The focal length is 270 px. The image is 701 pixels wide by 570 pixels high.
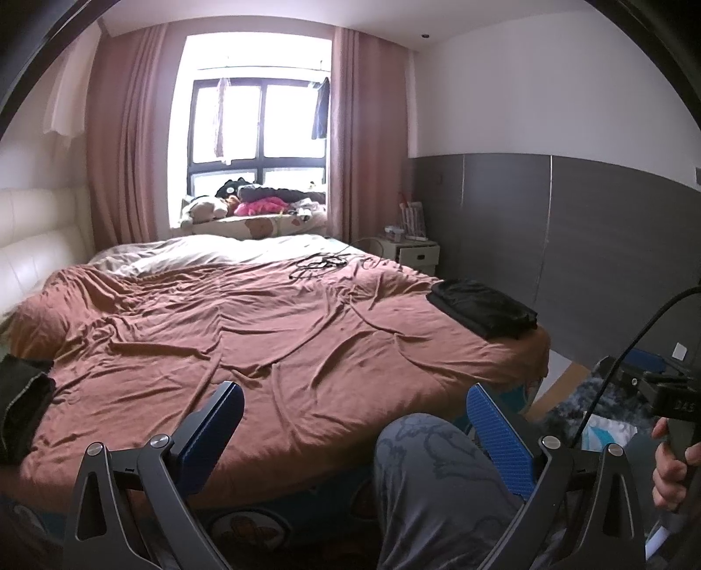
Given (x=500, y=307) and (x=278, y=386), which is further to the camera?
(x=500, y=307)

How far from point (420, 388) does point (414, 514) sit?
264 millimetres

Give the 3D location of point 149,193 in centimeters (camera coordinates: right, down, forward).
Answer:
(-131.4, -71.3, 126.0)

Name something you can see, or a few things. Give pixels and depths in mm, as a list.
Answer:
- bed [307,333]: 672 mm

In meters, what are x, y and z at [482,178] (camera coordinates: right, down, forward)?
(0.876, -0.843, 1.519)

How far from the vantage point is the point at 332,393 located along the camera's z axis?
1.506 ft

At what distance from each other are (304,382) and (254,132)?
239.8 centimetres

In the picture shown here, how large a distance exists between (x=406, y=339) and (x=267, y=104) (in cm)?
249.8

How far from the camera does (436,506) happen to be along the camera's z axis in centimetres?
22.0

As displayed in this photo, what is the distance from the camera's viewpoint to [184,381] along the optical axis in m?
0.462

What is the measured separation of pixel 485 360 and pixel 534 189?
1.299 meters

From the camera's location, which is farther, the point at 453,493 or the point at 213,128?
the point at 213,128

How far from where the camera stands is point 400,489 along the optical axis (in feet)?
0.857

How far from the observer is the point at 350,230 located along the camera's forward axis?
2011 millimetres

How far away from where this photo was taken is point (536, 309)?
137.0cm

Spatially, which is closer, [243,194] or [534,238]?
[534,238]

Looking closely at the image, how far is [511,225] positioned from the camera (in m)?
1.419

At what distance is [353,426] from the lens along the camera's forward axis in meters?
0.389
